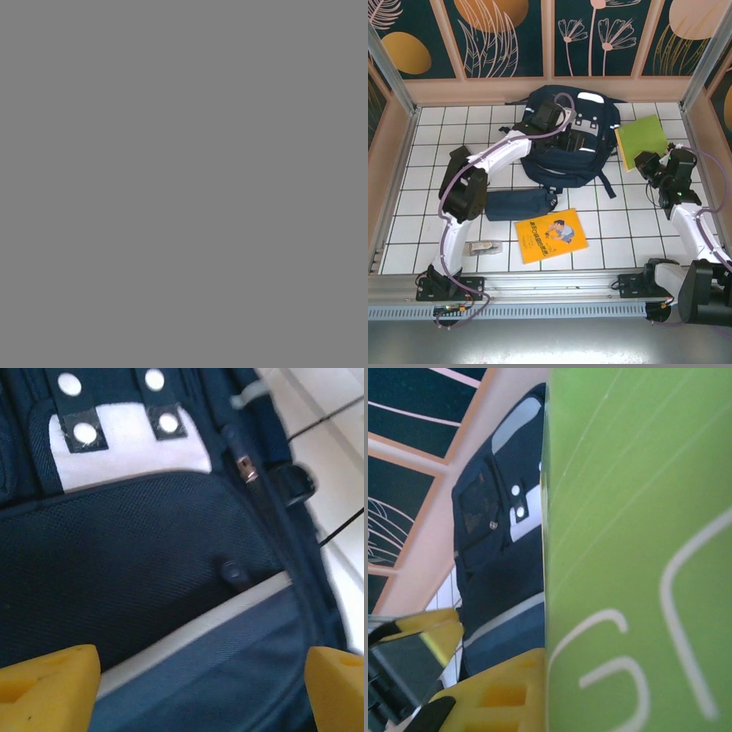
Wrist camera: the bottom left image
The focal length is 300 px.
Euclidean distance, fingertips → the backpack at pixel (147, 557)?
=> Approximately 87 mm.
